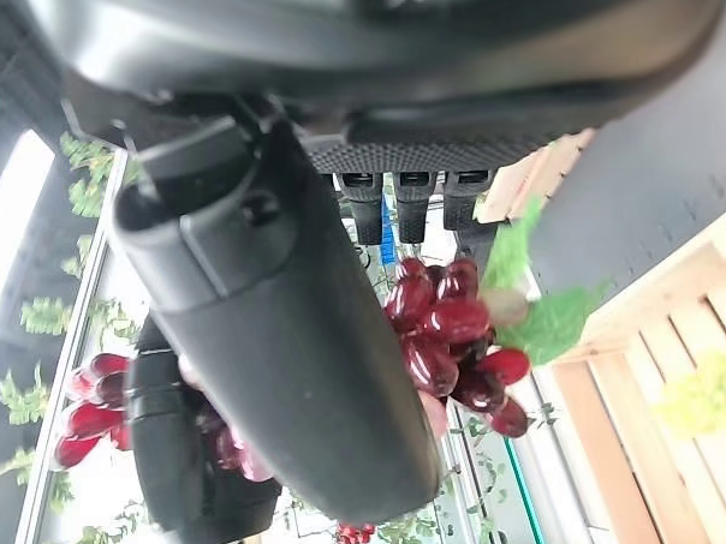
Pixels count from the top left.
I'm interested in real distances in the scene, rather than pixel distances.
What's the distance between pixel [183, 288] and pixel [628, 348]?
0.697 meters
Can you see whether pixel [417, 408] or pixel [179, 258] is farther from the camera?
Pixel [417, 408]
distance from camera to pixel [329, 29]?
0.042 meters
